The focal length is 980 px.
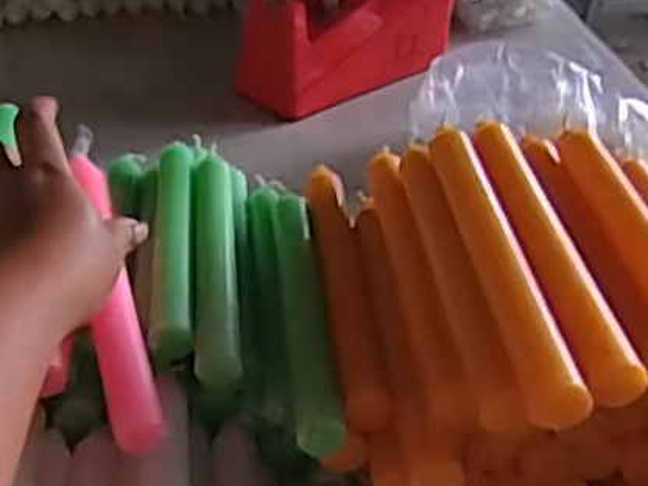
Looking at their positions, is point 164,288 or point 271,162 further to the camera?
point 271,162

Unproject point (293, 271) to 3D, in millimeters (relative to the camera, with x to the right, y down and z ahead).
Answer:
(-17, 16, 533)

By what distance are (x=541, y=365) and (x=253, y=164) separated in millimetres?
440

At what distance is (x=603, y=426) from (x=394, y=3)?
526mm

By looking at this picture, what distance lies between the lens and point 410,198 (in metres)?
0.54

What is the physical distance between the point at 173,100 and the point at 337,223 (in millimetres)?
387

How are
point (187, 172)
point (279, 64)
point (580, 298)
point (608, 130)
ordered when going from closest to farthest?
point (580, 298) < point (187, 172) < point (608, 130) < point (279, 64)

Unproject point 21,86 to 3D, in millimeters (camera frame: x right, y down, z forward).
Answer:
(-280, -145, 898)

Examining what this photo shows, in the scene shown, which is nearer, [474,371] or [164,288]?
[474,371]

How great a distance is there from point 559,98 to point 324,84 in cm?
20.9

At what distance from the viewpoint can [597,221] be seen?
0.50 m

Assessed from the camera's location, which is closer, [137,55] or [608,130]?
[608,130]

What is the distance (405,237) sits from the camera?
523mm

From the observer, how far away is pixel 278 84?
83.4cm

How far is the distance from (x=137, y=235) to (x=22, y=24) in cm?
55.1

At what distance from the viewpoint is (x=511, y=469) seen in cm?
46.8

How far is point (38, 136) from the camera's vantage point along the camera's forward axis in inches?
17.59

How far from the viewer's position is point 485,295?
1.438 ft

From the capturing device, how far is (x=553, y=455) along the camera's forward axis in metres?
0.46

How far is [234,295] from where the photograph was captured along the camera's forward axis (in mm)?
509

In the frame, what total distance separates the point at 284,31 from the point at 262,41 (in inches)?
1.02

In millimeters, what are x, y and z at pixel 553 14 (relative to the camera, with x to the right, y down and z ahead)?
(240, -239, 1066)

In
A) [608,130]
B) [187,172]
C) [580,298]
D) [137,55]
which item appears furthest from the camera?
[137,55]
